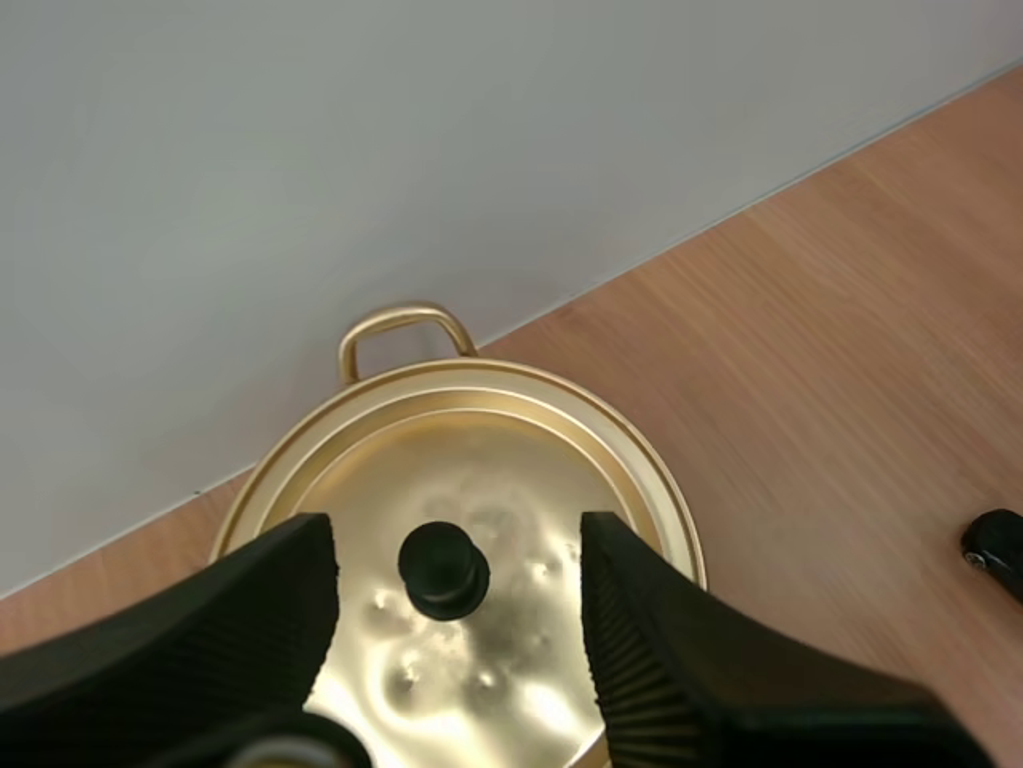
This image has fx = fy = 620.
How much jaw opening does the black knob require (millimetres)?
26
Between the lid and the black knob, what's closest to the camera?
black knob
